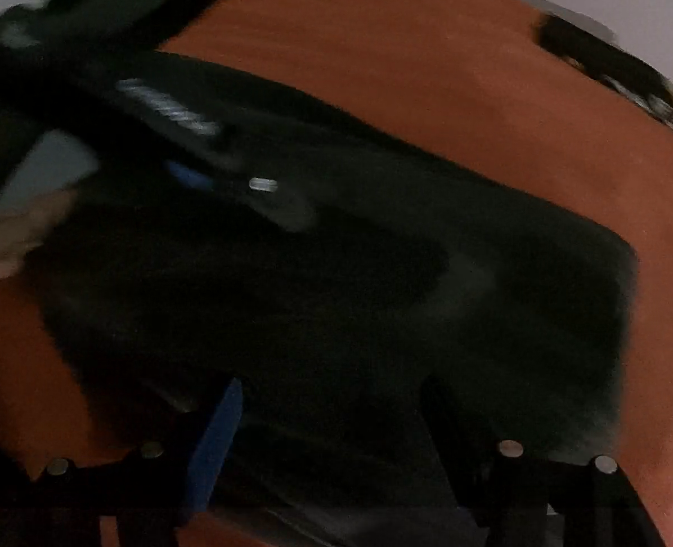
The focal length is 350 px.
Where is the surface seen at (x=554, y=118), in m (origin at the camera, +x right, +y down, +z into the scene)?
(0.260, -0.188, 0.327)

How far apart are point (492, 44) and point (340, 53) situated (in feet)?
0.799

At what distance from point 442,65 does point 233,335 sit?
389 millimetres

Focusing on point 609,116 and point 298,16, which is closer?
point 609,116

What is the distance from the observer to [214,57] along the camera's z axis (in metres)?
0.375

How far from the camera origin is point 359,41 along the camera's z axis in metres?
0.384

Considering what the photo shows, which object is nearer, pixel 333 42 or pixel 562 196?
pixel 562 196

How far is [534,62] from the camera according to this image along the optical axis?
39.0cm

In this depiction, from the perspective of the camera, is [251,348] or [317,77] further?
[317,77]

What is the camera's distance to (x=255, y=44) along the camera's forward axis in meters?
0.384

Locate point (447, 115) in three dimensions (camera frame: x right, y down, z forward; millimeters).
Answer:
(112, -161, 315)

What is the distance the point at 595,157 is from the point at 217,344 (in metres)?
0.418

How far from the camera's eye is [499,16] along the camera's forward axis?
1.537ft

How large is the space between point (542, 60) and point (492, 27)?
107 millimetres

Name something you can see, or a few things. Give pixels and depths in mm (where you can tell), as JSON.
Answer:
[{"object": "folded black garment", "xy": [608, 66]}, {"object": "orange bedspread", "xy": [445, 95], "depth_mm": 331}]

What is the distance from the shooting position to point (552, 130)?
0.316 meters

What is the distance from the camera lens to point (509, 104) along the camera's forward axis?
1.085 ft

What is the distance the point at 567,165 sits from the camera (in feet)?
0.955
